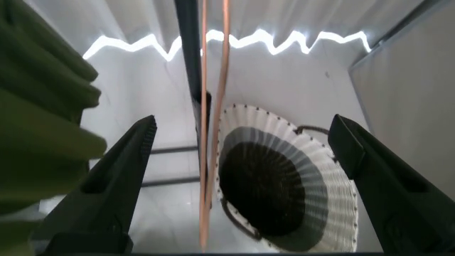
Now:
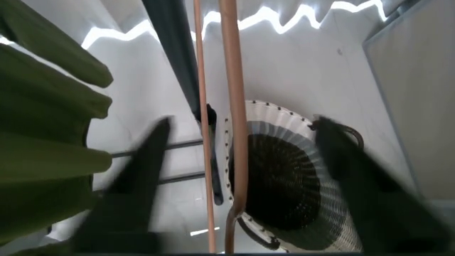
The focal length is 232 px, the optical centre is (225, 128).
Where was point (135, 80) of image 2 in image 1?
[136, 87]
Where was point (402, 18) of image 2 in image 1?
[381, 47]
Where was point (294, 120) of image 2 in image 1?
[281, 125]
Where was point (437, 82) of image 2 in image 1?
[412, 105]
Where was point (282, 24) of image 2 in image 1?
[275, 46]
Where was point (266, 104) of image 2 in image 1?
[257, 108]
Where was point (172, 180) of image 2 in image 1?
[163, 184]
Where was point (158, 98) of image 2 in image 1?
[156, 105]
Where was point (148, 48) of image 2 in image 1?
[150, 61]
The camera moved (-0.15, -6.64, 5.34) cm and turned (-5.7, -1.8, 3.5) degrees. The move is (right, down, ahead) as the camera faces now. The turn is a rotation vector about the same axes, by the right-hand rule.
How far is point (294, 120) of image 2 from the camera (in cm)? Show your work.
In image 1: (281, 125)
Lens distortion: small
With the camera's turn undone = (281, 125) rotated by (5.7, 1.8, -3.5) degrees = (288, 98)
Shift in y = 98 - 120 = -22 px
Pixels from centre = 98 - 128 = -30 px
Depth = (focal length * move down - pixels from centre * move ahead) / shift = (232 * (-6.64) - (-30) * 5.34) / (-22) = (-1540.48 - (-160.2)) / (-22) = -1380.28 / (-22) = 62.7 cm
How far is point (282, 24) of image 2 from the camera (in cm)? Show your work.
In image 1: (275, 46)
Lens distortion: small
With the camera's turn undone = (275, 46) rotated by (5.7, 1.8, -3.5) degrees = (279, 15)
Shift in y = 15 - 24 = -9 px, too small to triangulate
Depth ~ 116.0 cm
